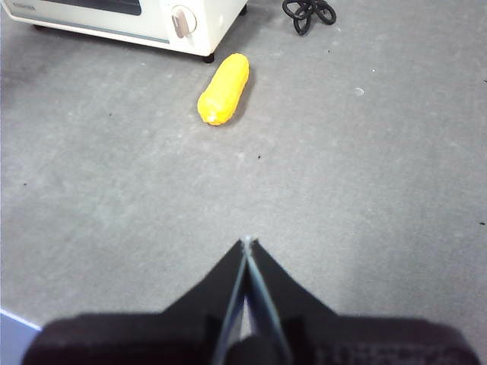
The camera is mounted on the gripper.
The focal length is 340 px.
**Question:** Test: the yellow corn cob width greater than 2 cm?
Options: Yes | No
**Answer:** Yes

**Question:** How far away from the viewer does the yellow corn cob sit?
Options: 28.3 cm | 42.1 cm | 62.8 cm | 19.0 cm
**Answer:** 42.1 cm

